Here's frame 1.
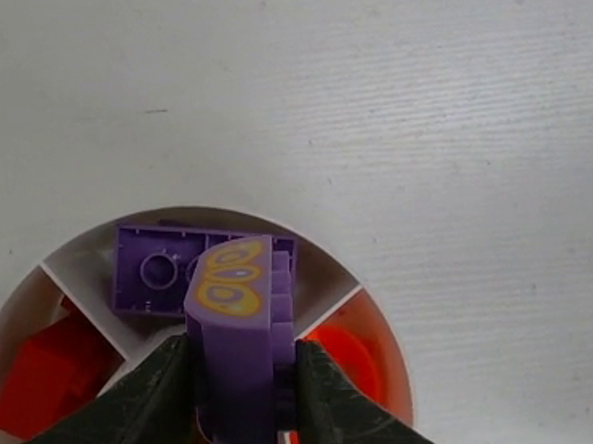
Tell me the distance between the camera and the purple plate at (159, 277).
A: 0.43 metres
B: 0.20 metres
B

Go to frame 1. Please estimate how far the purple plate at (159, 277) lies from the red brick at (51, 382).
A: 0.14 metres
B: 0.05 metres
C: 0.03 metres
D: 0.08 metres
B

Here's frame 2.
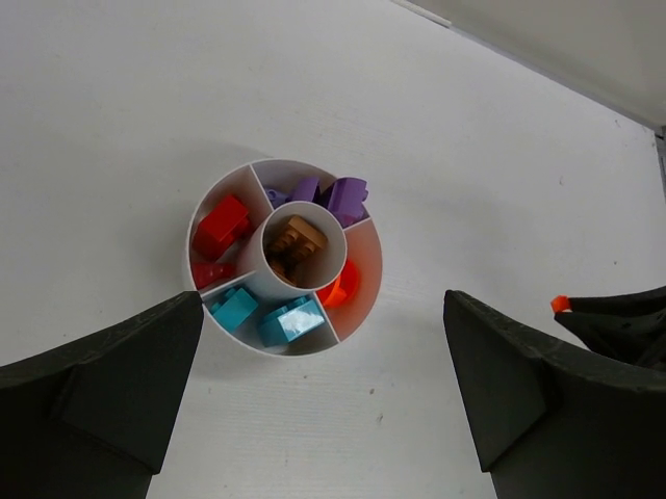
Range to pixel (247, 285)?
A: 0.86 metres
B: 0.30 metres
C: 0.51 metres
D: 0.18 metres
B

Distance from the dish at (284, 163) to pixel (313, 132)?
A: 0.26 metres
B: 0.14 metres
B

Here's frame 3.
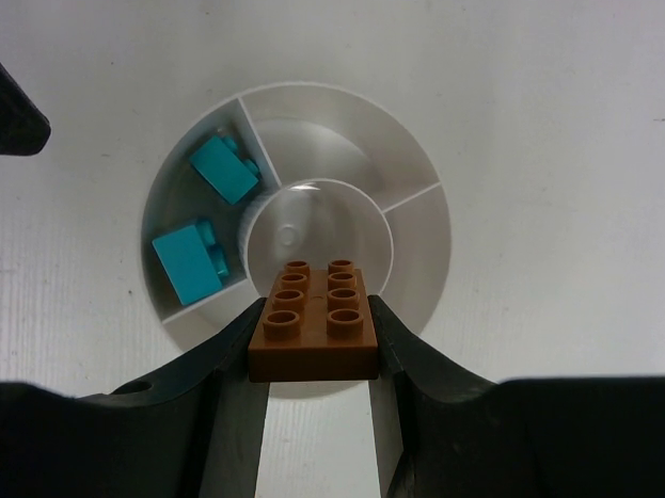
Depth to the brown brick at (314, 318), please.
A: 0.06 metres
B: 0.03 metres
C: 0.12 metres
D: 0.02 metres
C

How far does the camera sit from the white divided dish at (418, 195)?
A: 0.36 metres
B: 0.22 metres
B

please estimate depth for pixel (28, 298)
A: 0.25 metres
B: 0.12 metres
A

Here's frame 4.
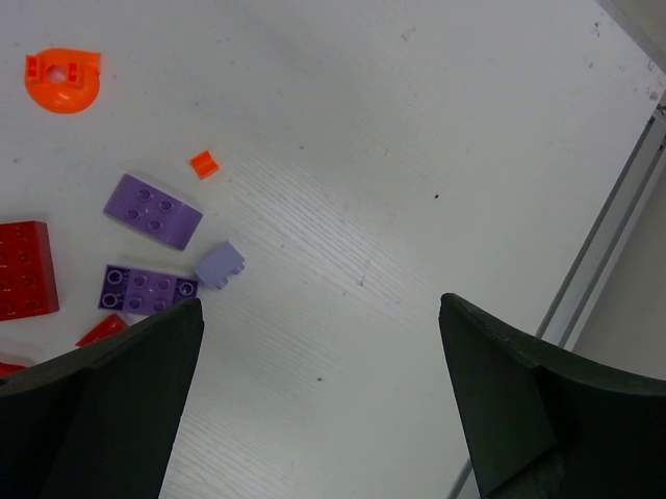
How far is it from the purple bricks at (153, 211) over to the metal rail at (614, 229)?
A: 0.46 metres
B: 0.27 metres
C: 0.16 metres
A

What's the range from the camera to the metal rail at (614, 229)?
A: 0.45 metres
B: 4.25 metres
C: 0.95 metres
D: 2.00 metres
A

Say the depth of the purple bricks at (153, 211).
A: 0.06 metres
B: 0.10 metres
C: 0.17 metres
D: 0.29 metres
D

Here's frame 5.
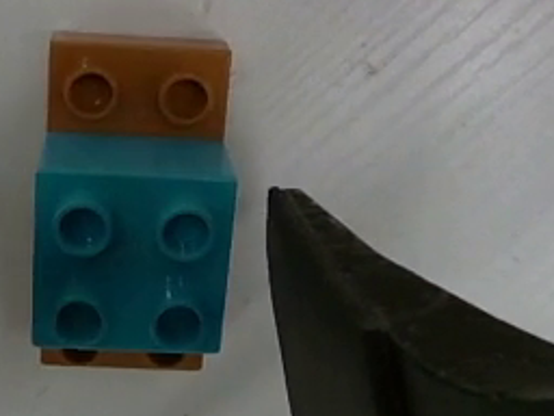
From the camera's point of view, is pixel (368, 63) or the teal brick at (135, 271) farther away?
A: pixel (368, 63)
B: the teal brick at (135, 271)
A

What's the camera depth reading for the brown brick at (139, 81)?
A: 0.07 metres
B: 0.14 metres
B

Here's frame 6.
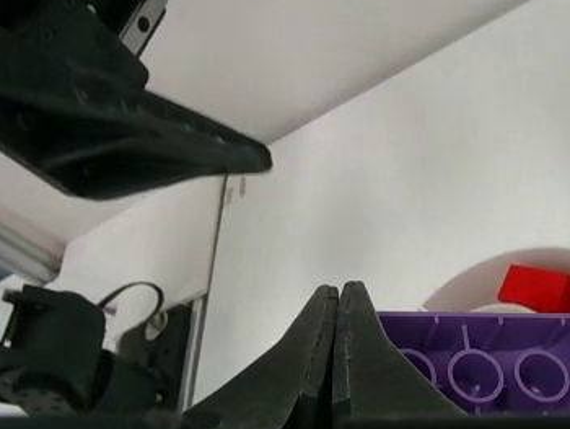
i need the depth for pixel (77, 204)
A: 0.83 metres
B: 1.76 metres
A

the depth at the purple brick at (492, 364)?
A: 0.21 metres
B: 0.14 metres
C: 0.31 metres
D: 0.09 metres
B

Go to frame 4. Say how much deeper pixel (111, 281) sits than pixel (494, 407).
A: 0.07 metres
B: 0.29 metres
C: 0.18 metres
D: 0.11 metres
C

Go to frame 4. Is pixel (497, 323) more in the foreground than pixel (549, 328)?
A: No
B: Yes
B

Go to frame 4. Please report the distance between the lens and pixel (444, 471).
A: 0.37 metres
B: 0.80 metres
A

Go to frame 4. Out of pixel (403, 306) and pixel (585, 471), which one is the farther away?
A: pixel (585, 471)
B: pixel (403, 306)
B

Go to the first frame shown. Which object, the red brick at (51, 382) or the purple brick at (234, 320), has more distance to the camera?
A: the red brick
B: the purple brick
A

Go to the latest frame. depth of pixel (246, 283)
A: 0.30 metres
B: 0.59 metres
B

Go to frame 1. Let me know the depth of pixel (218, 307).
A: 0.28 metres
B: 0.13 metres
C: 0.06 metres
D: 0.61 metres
B

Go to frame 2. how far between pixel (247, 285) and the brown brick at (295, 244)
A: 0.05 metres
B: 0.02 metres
A

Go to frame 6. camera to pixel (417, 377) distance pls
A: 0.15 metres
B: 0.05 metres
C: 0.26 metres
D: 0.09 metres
D

